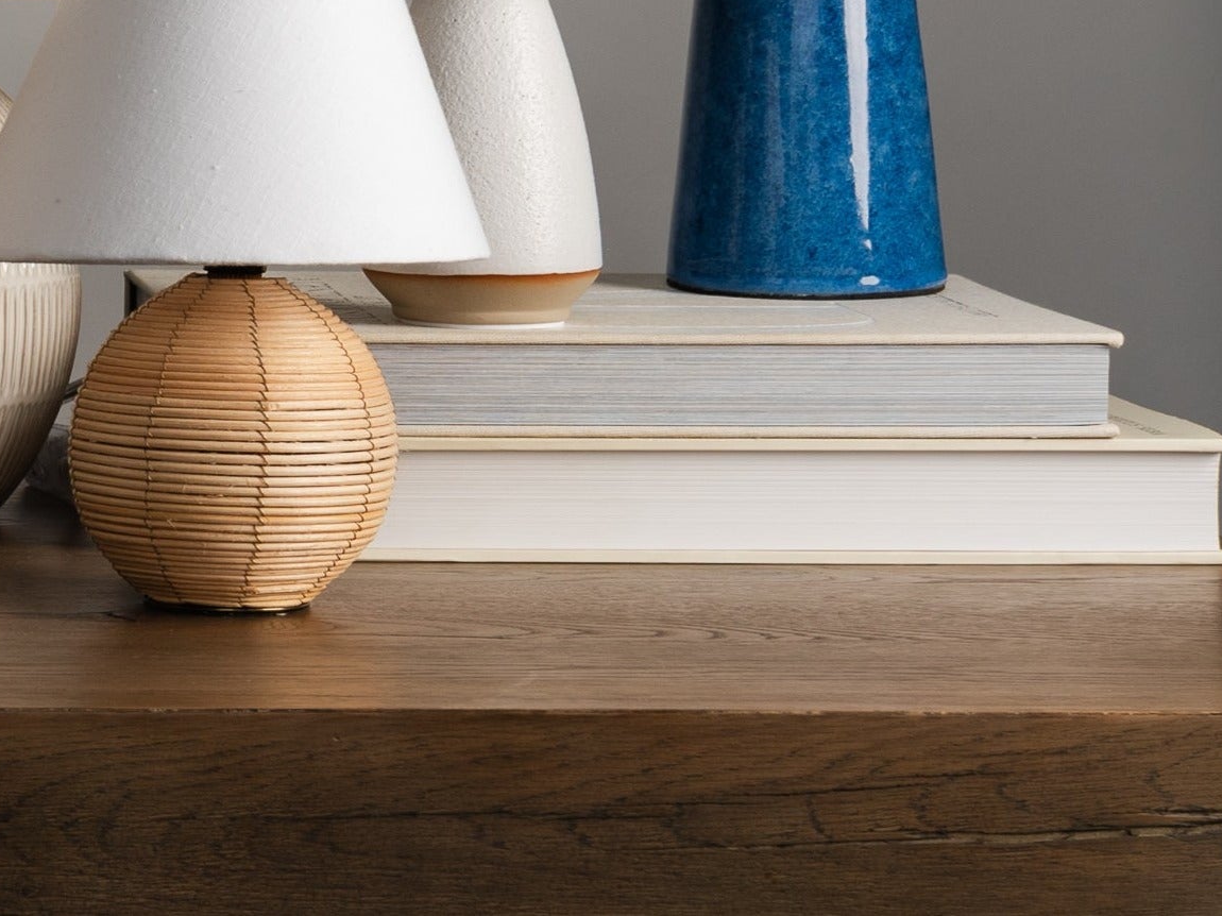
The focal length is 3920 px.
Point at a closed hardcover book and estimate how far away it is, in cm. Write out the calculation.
Pixel: (791, 499)
Opposite edges: (30, 475), (1218, 499)
Size in the image = √((1218 - 30)² + (499 - 475)²) = 1188 px
Real size ≈ 36.1 cm
Distance from the camera = focal length · real size / size in the image = 3920 · 36.1 / 1188 = 119.1 cm
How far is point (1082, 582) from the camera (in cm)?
117.3
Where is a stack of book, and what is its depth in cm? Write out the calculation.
Pixel: (773, 431)
Opposite edges: (129, 289), (1216, 456)
Size in the image = √((1216 - 129)² + (456 - 289)²) = 1100 px
Real size ≈ 33.4 cm
Distance from the camera = focal length · real size / size in the image = 3920 · 33.4 / 1100 = 119.0 cm
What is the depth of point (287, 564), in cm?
111.5
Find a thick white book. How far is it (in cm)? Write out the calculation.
Pixel: (737, 366)
Opposite edges: (135, 299), (1105, 373)
Size in the image = √((1105 - 135)² + (373 - 299)²) = 973 px
Real size ≈ 29.6 cm
Distance from the camera = focal length · real size / size in the image = 3920 · 29.6 / 973 = 119.3 cm
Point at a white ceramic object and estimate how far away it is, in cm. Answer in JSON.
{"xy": [505, 140], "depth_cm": 121.2}
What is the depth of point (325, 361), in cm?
111.6
